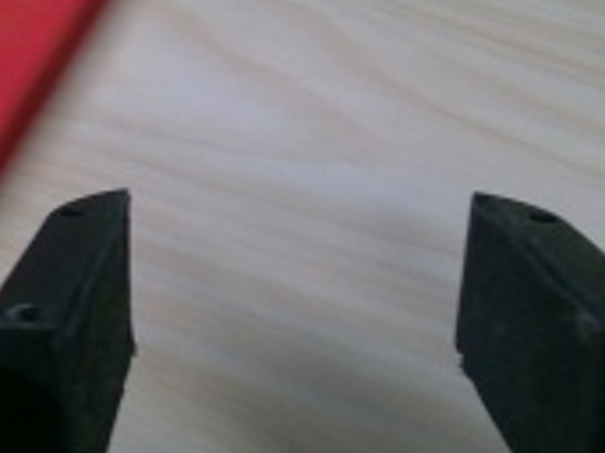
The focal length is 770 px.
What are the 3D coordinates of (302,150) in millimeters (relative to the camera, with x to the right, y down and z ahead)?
(0, -15, 150)

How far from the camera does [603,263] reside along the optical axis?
8.2cm

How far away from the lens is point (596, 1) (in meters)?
0.16

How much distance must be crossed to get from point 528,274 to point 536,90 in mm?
79

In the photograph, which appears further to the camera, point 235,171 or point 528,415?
point 235,171

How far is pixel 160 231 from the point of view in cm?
14.4

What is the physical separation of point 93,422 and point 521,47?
0.382 feet

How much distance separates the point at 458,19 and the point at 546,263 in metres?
0.09

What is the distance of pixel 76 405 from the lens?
0.231 feet

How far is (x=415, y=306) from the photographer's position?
0.14 metres

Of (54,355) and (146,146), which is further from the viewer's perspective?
(146,146)

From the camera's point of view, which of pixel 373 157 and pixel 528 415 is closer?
pixel 528 415

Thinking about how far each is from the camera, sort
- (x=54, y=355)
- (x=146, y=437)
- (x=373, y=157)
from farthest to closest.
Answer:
(x=373, y=157) > (x=146, y=437) > (x=54, y=355)

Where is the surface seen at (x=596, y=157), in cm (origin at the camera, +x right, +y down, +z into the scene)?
(5.3, -1.3, 14.6)

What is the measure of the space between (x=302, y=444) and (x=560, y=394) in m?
0.06

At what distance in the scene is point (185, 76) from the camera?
15.9 cm

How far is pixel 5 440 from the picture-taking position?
2.76 inches

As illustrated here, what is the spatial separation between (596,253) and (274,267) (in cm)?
6.6

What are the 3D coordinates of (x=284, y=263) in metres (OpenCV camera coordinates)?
(-0.003, 0.007, 0.140)

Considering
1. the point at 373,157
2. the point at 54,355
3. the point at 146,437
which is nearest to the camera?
the point at 54,355

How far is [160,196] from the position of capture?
0.482 feet

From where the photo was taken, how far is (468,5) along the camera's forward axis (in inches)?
6.38
